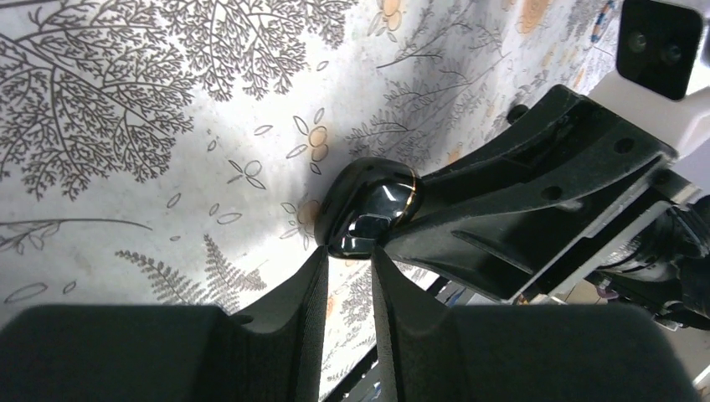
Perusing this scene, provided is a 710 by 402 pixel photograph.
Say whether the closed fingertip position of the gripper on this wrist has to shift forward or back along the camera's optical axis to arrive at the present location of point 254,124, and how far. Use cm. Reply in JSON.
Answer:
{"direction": "back", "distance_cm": 2.5}

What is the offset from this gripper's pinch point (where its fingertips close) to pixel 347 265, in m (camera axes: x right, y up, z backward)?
(-0.003, -0.018, -0.070)

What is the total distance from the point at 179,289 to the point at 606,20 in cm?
47.0

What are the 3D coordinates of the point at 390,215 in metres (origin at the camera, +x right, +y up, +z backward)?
(0.015, -0.005, -0.160)

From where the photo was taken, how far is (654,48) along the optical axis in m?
0.161

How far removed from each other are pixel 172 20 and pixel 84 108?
31 mm

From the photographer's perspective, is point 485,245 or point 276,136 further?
point 485,245

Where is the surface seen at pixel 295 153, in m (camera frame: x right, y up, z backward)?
(-0.025, 0.021, -0.145)

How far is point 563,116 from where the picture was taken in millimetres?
176

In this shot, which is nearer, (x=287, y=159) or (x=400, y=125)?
(x=287, y=159)

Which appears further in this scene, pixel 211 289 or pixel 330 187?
pixel 330 187

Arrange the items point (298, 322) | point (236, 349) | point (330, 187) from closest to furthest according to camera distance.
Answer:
point (236, 349), point (298, 322), point (330, 187)

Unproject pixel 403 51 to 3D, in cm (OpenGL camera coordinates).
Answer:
(2.2, 7.0, -16.4)

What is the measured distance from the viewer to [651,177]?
0.148m

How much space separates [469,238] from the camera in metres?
0.172

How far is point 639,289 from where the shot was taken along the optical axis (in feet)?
0.824

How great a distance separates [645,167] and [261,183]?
15.5 centimetres

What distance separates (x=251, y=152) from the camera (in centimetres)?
12.9

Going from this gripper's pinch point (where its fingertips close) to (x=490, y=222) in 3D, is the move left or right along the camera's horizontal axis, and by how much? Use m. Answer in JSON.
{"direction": "right", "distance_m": 0.064}

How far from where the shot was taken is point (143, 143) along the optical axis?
10.1 centimetres

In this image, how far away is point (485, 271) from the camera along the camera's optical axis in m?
0.187

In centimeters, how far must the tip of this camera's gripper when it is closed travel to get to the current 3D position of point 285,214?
3.3

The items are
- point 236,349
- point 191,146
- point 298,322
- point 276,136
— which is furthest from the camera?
point 276,136

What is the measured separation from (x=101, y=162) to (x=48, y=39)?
0.030m

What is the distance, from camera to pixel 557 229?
16.9cm

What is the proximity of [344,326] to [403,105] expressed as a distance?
15.8 cm

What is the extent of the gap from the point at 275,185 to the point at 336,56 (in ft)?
0.181
